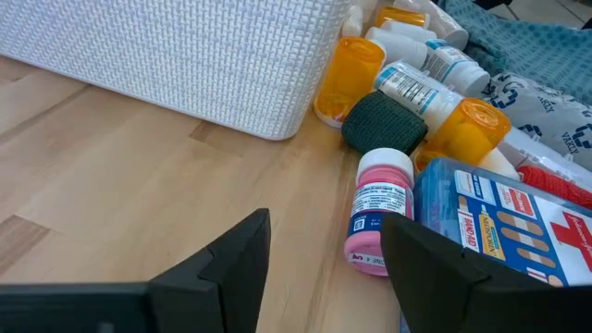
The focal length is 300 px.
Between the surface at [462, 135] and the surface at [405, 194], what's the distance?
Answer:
8.2 cm
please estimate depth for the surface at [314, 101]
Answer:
27.1 cm
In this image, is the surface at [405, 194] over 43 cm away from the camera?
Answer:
no
